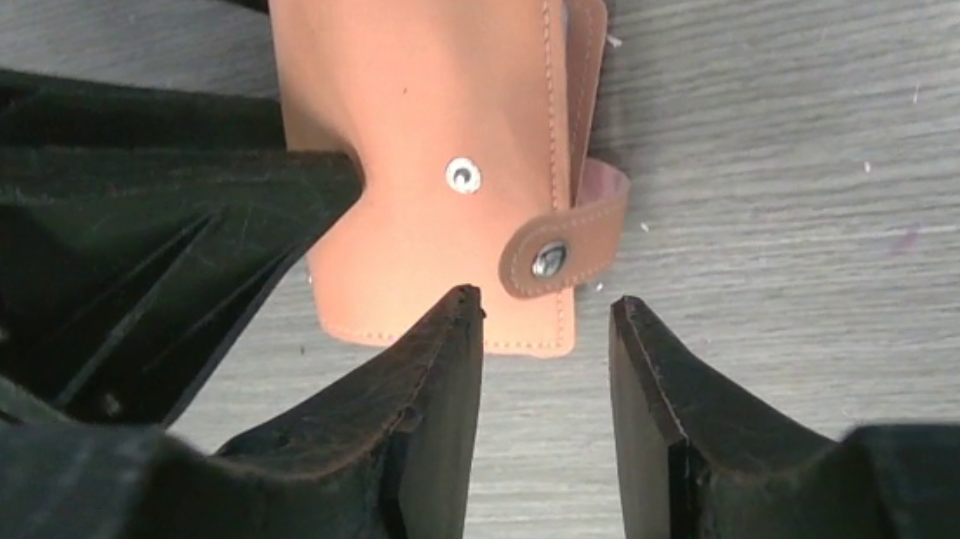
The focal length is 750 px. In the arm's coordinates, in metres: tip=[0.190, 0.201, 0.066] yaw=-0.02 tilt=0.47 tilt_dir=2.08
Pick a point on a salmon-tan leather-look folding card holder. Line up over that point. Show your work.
Salmon-tan leather-look folding card holder: pixel (439, 44)
Spot straight below the gripper: (565, 268)
Gap right in the picture ≈ -0.034 m
Gap up in the picture ≈ 0.044 m
Picture right, in the arm's axes = (cos(yaw), sin(yaw)) = (cos(-0.02), sin(-0.02)) = (1.000, -0.020)
Picture up, in the arm's axes = (-sin(yaw), cos(yaw)) = (0.020, 1.000)
Move = gap right × picture right + gap up × picture up = -0.034 × (1.000, -0.020) + 0.044 × (0.020, 1.000) = (-0.033, 0.045) m
Target = tip + move = (0.190, 0.201) + (-0.033, 0.045) = (0.157, 0.246) m
Length of the move = √((-0.033)² + 0.045²) = 0.056 m
Already lined up (within 0.02 m)? 0.056 ≥ 0.02, so no
